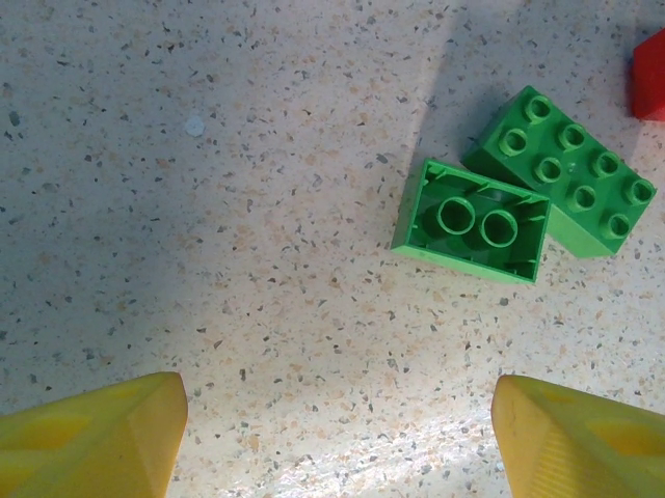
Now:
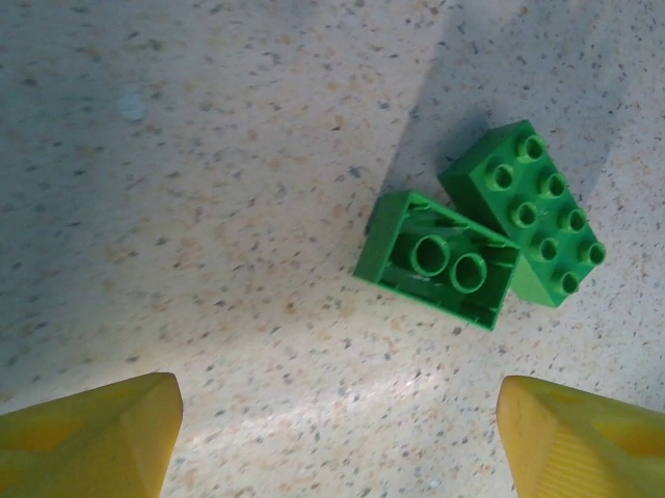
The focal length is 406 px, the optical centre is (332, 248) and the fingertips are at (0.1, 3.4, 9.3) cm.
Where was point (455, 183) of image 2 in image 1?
[476, 157]
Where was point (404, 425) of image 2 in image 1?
[460, 399]
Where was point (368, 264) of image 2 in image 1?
[399, 233]
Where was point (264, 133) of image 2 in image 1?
[299, 134]
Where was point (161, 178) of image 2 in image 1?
[219, 178]
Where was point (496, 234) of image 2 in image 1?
[519, 189]
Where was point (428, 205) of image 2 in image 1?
[445, 171]
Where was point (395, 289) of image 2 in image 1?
[425, 248]
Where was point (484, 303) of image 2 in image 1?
[522, 258]
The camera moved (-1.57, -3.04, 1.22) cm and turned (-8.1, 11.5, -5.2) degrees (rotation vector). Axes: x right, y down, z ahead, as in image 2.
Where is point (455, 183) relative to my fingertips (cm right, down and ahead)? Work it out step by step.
Same point in image 1: (476, 157)
Lens distortion: small
With the camera's turn undone = (476, 157) rotated by (8.1, -11.5, 5.2) degrees = (403, 111)
Parallax in y = 111 − 183 = -72 px
Pixels from centre = 111 − 248 = -137 px
Depth = (focal length × move down − pixels from centre × move ahead) / parallax = (406 × (-3.04) − (-137) × 1.22) / (-72) = (-1234.24 − (-167.14)) / (-72) = -1067.1 / (-72) = 14.8 cm
Right of the camera = (x − centre x) × depth / focal length = (455 − 332) × 14.8 / 406 = 4.5 cm
Down from the camera = (y − centre y) × depth / focal length = (183 − 248) × 14.8 / 406 = -2.4 cm
Offset = (right, down, depth) − fingertips = (4.5, -2.4, 14.8) − (0.1, 3.4, 9.3) = (4.4, -5.8, 5.5) cm
Between the fingers? no
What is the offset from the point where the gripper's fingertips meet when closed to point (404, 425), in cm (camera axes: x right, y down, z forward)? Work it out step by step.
Same point in image 1: (460, 399)
Lens distortion: small
With the camera's turn undone = (460, 399) rotated by (8.1, -11.5, 5.2) degrees = (361, 339)
Parallax in y = 339 − 425 = -86 px
Pixels from centre = 339 − 248 = 91 px
Depth = (focal length × move down − pixels from centre × move ahead) / parallax = (406 × (-3.04) − 91 × 1.22) / (-86) = (-1234.24 − 111.02) / (-86) = -1345.26 / (-86) = 15.6 cm
Right of the camera = (x − centre x) × depth / focal length = (404 − 332) × 15.6 / 406 = 2.8 cm
Down from the camera = (y − centre y) × depth / focal length = (425 − 248) × 15.6 / 406 = 6.8 cm
Offset = (right, down, depth) − fingertips = (2.8, 6.8, 15.6) − (0.1, 3.4, 9.3) = (2.7, 3.4, 6.3) cm
Between the fingers? no
